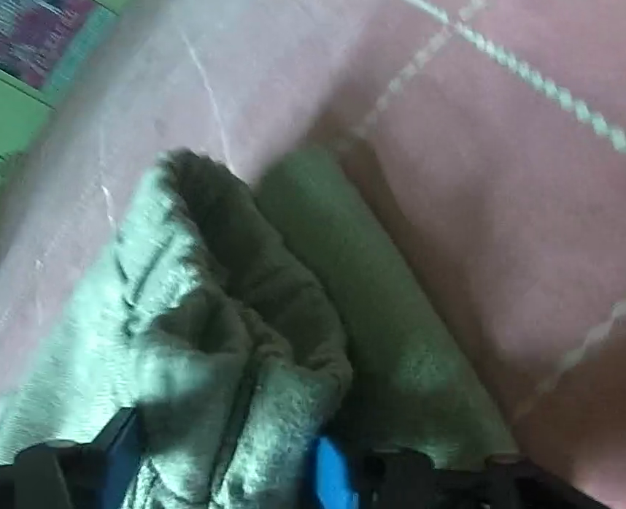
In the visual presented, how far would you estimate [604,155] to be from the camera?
0.140 meters

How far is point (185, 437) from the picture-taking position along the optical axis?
0.124 metres

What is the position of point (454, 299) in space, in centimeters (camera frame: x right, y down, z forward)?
(4.2, 1.2, 15.5)

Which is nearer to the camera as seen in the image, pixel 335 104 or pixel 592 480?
pixel 592 480

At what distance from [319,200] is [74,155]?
59.6 centimetres

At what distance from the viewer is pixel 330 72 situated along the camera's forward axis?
11.15 inches

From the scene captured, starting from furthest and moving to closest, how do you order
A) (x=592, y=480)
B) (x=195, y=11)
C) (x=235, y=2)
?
1. (x=195, y=11)
2. (x=235, y=2)
3. (x=592, y=480)

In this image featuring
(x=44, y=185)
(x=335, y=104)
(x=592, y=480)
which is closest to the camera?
(x=592, y=480)

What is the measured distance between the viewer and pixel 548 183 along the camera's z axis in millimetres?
152

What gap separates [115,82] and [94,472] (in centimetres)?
70.9

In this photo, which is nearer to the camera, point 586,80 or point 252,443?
point 252,443

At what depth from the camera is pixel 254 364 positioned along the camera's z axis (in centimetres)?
13.5

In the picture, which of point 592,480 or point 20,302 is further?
point 20,302

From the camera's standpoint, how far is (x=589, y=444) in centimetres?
10.9

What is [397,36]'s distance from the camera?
0.827 feet

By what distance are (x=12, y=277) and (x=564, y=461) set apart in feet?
2.386

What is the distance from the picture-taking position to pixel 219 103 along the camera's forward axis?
1.251 feet

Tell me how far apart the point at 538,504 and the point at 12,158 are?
6.706 feet

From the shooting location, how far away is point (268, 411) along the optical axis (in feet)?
0.413

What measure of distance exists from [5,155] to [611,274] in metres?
2.082

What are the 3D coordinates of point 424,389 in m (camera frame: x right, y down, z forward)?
(0.029, 0.034, 0.134)

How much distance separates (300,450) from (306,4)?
31.8 centimetres

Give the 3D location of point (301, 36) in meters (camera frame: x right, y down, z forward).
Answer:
(-0.004, -0.141, 0.333)
